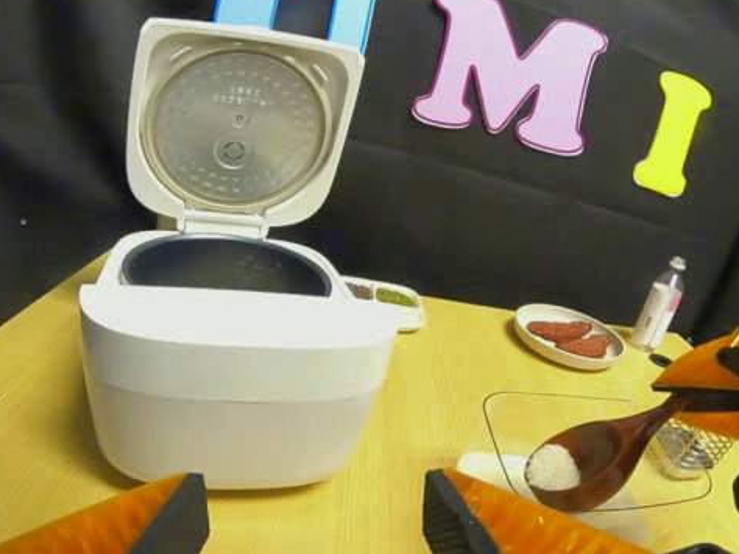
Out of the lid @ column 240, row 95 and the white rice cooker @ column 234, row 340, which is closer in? Comparing how far the lid @ column 240, row 95 and the white rice cooker @ column 234, row 340 are from the camera, the nearer is the white rice cooker.
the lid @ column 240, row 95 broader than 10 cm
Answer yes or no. yes
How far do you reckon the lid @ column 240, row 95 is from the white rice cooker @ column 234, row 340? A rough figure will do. A straight line from the lid @ column 240, row 95 to the white rice cooker @ column 234, row 340 would be 12 in long.
